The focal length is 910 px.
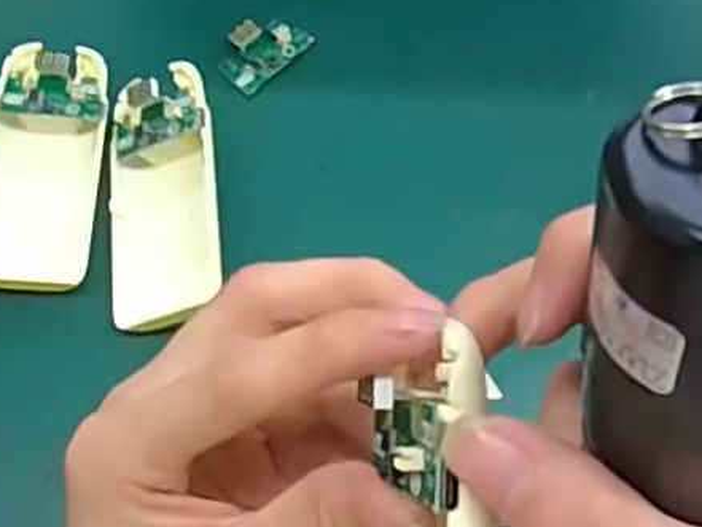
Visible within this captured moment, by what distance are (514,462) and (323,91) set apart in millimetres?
257

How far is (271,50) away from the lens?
0.390 metres

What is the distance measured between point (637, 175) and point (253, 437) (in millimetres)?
139

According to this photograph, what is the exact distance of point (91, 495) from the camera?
20.9cm

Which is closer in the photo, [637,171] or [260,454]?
[637,171]

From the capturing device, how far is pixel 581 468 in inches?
6.32

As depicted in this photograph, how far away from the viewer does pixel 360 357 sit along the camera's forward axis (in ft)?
0.586

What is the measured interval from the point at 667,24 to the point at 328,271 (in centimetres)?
27.5

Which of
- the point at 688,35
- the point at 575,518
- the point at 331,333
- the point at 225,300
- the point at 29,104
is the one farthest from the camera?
the point at 688,35

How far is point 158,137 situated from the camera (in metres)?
0.348

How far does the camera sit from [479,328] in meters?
0.188

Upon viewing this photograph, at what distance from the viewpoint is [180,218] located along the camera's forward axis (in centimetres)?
36.4

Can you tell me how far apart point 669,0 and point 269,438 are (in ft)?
0.987

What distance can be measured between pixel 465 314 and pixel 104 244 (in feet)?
0.647

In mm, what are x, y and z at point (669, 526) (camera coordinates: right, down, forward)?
(55, 45, 162)

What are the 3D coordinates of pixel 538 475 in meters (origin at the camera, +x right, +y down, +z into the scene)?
(0.032, 0.036, 0.161)

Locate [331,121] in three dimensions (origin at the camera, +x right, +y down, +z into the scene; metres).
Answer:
(-0.009, -0.061, 0.388)

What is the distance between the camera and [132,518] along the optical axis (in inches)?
8.14

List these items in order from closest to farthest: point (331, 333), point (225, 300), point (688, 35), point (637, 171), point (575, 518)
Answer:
point (637, 171)
point (575, 518)
point (331, 333)
point (225, 300)
point (688, 35)

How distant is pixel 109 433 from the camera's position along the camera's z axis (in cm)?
20.7

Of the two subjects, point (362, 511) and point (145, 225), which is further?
point (145, 225)

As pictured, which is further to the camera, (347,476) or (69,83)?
(69,83)
